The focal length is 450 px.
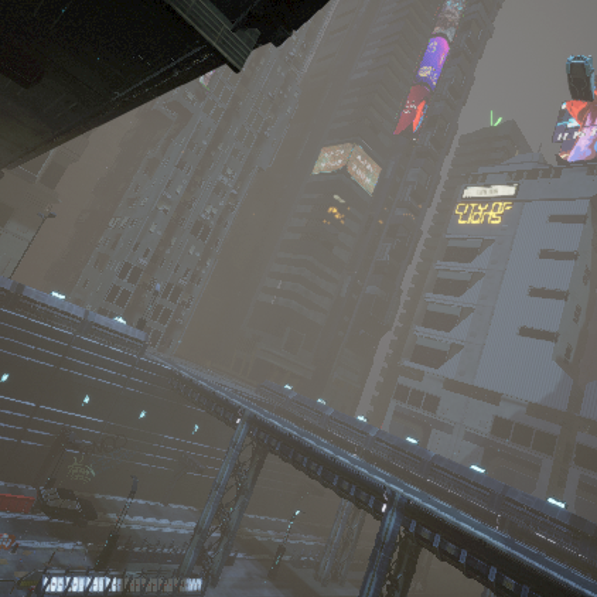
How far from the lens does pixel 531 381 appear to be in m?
60.6

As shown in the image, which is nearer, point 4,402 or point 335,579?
point 4,402

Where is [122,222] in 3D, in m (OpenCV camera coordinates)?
(-23.45, -10.32, 59.61)

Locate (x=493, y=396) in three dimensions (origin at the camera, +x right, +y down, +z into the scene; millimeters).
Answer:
(27736, 13656, 66075)

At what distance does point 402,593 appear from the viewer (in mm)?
25200

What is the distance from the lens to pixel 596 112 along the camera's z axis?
67.7 metres

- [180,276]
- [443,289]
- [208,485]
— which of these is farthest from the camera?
[443,289]

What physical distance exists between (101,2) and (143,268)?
4966cm

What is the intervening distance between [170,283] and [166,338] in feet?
25.1

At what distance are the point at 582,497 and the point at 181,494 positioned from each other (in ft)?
143

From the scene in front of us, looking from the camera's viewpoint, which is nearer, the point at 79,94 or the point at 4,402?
the point at 79,94

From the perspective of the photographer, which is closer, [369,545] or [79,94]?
[79,94]

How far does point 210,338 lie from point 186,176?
1200 inches

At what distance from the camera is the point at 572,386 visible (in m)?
57.4

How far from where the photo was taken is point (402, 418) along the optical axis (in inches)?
2801

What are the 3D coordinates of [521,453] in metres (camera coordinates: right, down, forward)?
(27.79, 18.97, 58.45)

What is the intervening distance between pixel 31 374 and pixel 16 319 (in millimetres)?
4676

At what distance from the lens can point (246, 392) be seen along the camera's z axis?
5182 cm

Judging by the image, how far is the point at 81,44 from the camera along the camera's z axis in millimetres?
9790

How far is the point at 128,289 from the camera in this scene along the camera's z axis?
5446cm

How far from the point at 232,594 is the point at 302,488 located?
23.7 m

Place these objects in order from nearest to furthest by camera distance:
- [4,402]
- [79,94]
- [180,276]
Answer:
1. [79,94]
2. [4,402]
3. [180,276]

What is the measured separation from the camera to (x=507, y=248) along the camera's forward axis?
229ft
